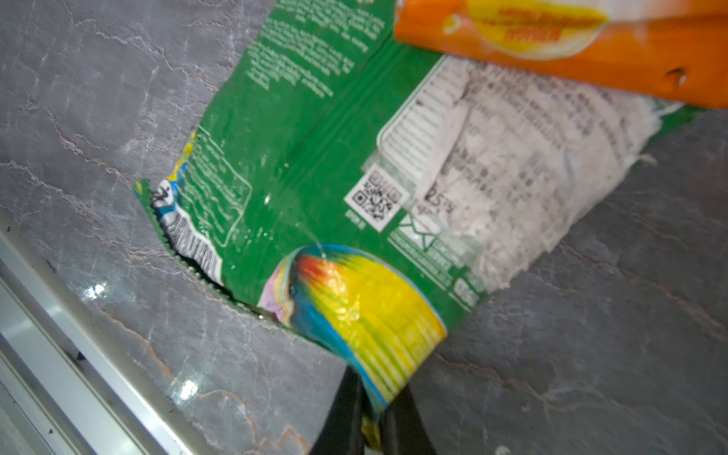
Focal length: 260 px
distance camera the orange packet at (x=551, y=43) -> About 6.1 centimeters
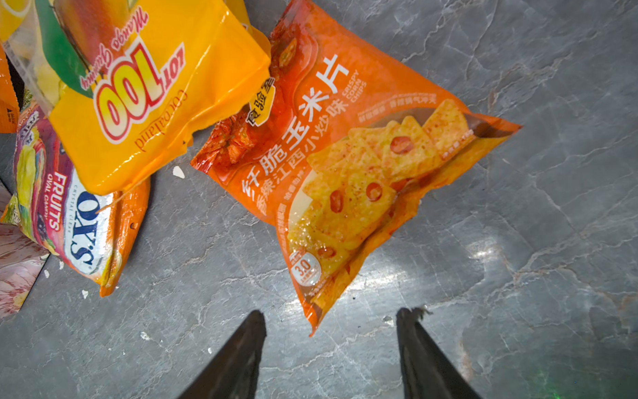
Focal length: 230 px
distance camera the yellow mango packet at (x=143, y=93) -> About 12.5 centimeters
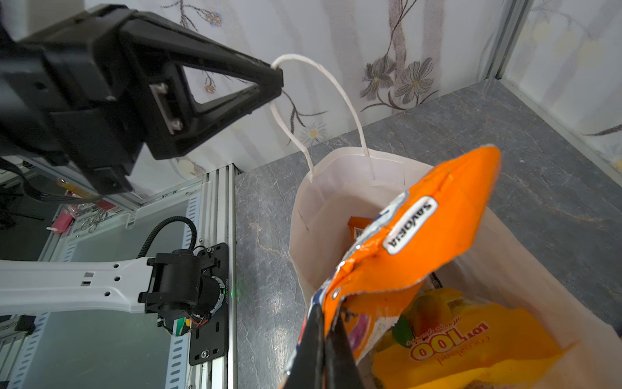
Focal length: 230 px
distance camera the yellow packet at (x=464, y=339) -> About 18.4 centimeters
